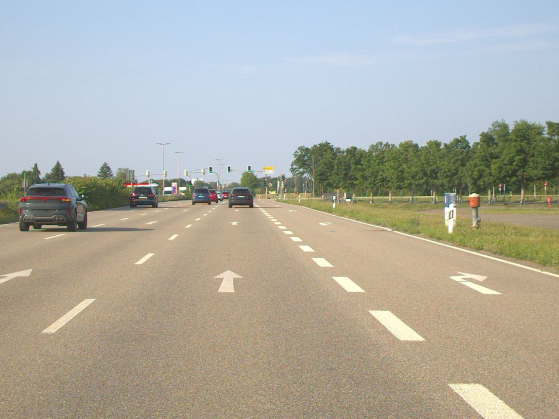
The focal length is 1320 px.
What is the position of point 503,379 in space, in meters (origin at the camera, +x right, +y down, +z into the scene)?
(1.78, 1.34, 10.52)

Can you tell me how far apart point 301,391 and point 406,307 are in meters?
7.05

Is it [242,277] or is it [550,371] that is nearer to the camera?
[550,371]

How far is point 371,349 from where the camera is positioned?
1244cm

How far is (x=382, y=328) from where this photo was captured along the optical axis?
1404cm

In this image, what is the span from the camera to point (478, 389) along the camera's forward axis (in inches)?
393

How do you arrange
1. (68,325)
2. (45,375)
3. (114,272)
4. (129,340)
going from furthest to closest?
(114,272)
(68,325)
(129,340)
(45,375)

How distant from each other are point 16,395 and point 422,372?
3374 millimetres

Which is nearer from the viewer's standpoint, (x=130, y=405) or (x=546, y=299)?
(x=130, y=405)

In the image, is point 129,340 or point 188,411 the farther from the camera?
point 129,340

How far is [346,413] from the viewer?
8925mm

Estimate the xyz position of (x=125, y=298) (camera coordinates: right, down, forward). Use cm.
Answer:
(-205, 117, 1751)

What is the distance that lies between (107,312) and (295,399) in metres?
6.51

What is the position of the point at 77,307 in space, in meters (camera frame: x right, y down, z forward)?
(-2.48, 1.19, 16.15)

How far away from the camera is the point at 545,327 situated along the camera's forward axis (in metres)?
14.3

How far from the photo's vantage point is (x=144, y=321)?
14.7 metres

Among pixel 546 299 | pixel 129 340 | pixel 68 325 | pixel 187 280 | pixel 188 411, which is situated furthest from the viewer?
pixel 187 280

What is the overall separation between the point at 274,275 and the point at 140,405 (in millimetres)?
12918

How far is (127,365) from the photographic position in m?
11.2

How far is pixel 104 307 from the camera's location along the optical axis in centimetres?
1624

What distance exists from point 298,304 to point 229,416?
317 inches

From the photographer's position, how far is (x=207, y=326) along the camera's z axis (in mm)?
14172

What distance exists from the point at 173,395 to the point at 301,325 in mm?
5081
